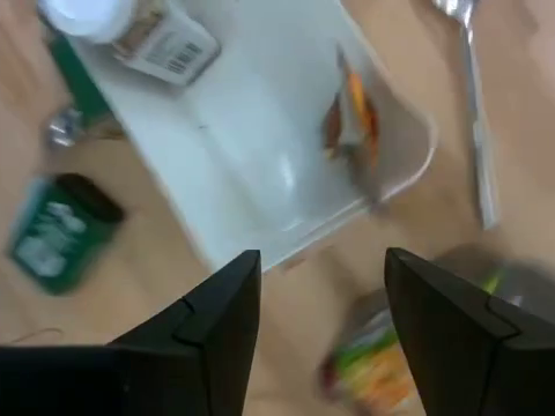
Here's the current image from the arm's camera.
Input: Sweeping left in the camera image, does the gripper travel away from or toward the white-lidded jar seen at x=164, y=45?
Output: Toward
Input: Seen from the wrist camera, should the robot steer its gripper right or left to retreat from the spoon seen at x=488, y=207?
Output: Left
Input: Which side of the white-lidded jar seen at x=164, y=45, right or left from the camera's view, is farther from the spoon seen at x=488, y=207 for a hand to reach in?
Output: Left
